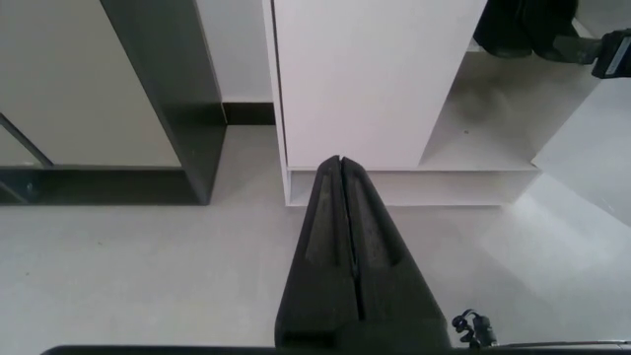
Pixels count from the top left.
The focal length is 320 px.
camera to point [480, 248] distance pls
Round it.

~61 centimeters

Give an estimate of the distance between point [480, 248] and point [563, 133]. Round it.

~25 centimeters

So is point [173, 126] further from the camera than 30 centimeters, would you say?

yes

